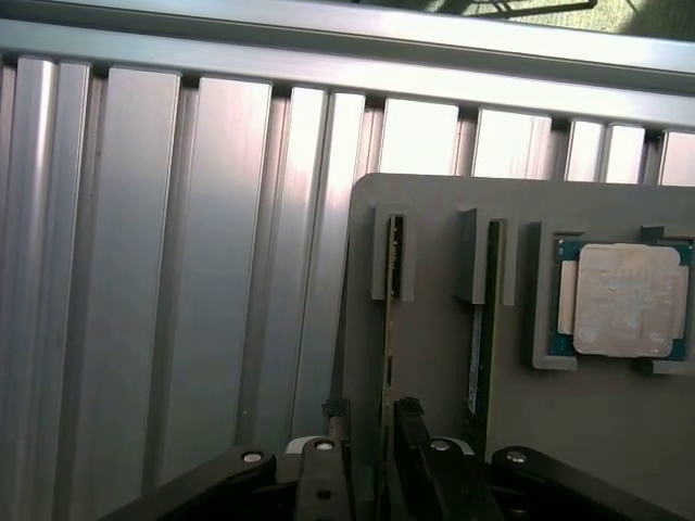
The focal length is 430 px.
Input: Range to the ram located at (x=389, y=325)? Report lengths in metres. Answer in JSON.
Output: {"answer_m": 0.159}
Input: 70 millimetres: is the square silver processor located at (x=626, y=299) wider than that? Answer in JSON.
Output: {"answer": false}
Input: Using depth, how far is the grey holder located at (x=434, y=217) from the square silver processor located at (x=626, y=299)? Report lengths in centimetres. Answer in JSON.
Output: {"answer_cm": 7.9}
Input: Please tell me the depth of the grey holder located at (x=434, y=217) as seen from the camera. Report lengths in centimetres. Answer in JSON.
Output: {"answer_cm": 17.5}
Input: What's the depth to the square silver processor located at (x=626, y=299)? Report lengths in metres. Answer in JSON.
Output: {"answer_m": 0.162}
